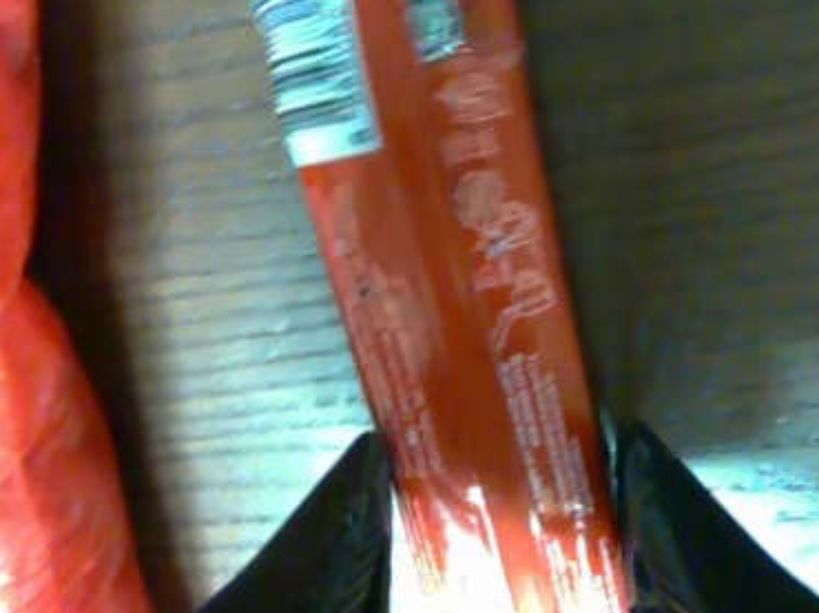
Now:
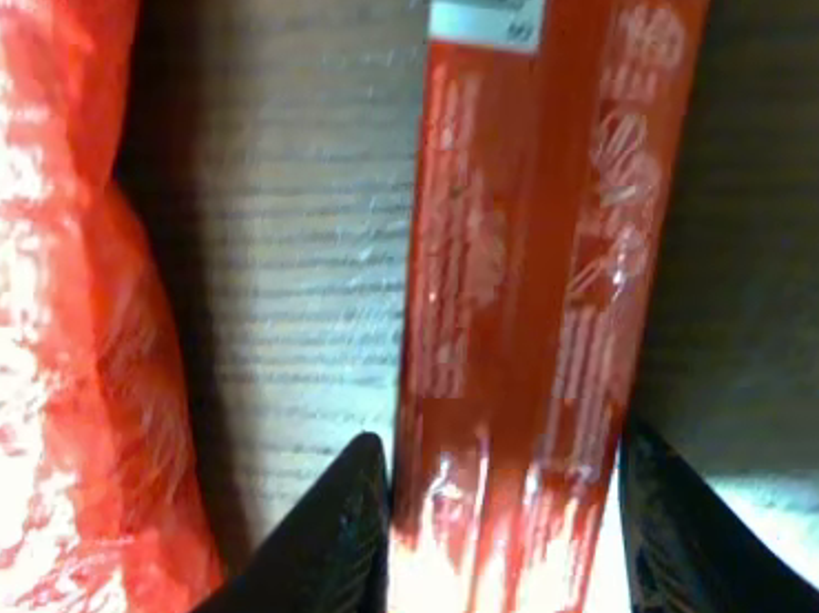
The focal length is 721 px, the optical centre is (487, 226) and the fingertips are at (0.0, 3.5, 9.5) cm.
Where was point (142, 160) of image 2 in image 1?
[57, 259]
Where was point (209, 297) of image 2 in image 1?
[135, 383]
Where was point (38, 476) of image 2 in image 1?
out of view
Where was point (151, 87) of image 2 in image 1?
[61, 190]
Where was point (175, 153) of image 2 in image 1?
[90, 249]
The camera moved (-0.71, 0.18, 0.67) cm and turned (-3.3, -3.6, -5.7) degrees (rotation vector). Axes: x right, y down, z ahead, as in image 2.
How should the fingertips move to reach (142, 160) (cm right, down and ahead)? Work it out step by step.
In image 1: (57, 259)
Lens distortion: small
With the camera's turn undone = (57, 259) rotated by (3.3, 3.6, 5.7) degrees = (117, 178)
Disparity in x = 117 − 142 = -25 px
Pixels from centre = 117 − 487 = -370 px
Depth = (focal length × move right − pixels from centre × move ahead) ÷ disparity = (721 × (-0.71) − (-370) × 0.67) ÷ (-25) = (-511.91 − (-247.9)) ÷ (-25) = -264.01 ÷ (-25) = 10.6 cm
Right of the camera = (x − centre x) × depth ÷ focal length = (142 − 487) × 10.6 ÷ 721 = -5.1 cm
Down from the camera = (y − centre y) × depth ÷ focal length = (160 − 226) × 10.6 ÷ 721 = -1.0 cm
Offset = (right, down, depth) − fingertips = (-5.1, -1.0, 10.6) − (0.0, 3.5, 9.5) = (-5.1, -4.5, 1.1) cm
Is that point where the fingertips would close? no
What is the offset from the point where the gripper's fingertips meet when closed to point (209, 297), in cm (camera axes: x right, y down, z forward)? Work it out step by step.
In image 1: (135, 383)
Lens distortion: small
With the camera's turn undone = (135, 383) rotated by (3.3, 3.6, 5.7) degrees = (181, 304)
Disparity in x = 181 − 209 = -28 px
Pixels from centre = 181 − 487 = -306 px
Depth = (focal length × move right − pixels from centre × move ahead) ÷ disparity = (721 × (-0.71) − (-306) × 0.67) ÷ (-28) = (-511.91 − (-205.02)) ÷ (-28) = -306.89 ÷ (-28) = 11.0 cm
Right of the camera = (x − centre x) × depth ÷ focal length = (209 − 487) × 11.0 ÷ 721 = -4.2 cm
Down from the camera = (y − centre y) × depth ÷ focal length = (297 − 226) × 11.0 ÷ 721 = 1.1 cm
Offset = (right, down, depth) − fingertips = (-4.2, 1.1, 11.0) − (0.0, 3.5, 9.5) = (-4.2, -2.4, 1.5) cm
Is that point where the fingertips would close? no
